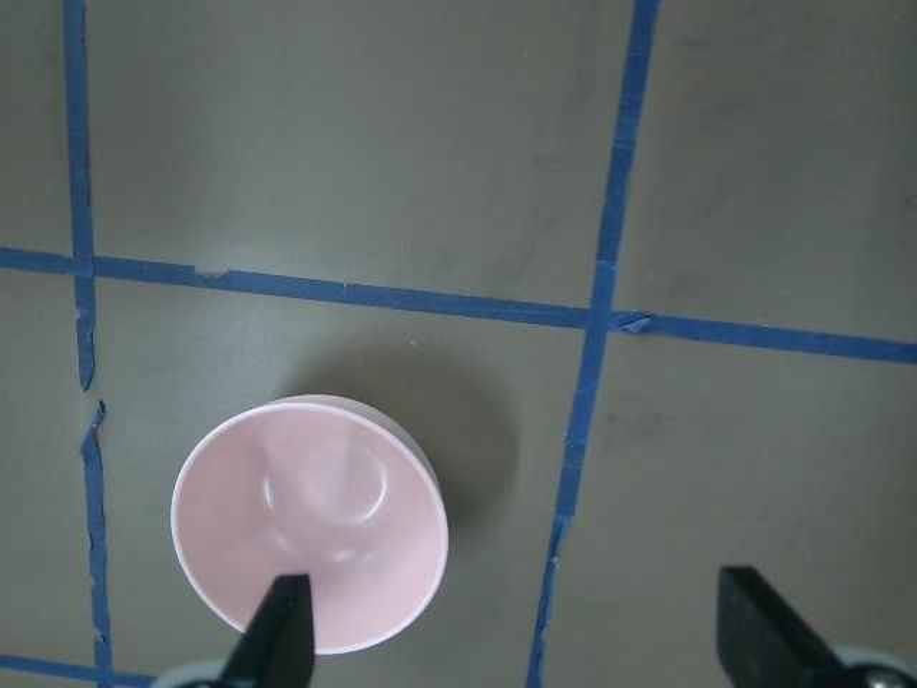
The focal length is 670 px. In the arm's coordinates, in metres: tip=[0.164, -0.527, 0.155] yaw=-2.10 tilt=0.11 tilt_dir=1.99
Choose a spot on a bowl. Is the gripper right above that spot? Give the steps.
Bowl: pixel (313, 486)
Spot straight below the gripper: (510, 402)
Error right in the image ≈ -0.098 m
Error up in the image ≈ -0.042 m
Image right, in the arm's axes = (cos(yaw), sin(yaw)) = (cos(-2.10), sin(-2.10)) = (-0.505, -0.863)
Image up, in the arm's axes = (-sin(yaw), cos(yaw)) = (0.863, -0.505)
Move = error right · image right + error up · image up = -0.098 · (-0.505, -0.863) + (-0.042) · (0.863, -0.505) = (0.013, 0.106) m
Goal = tip + move = (0.164, -0.527) + (0.013, 0.106) = (0.177, -0.421) m
Length of the move = √(0.013² + 0.106²) = 0.107 m
Lined up (within 0.02 m)? 0.107 ≥ 0.02, so no
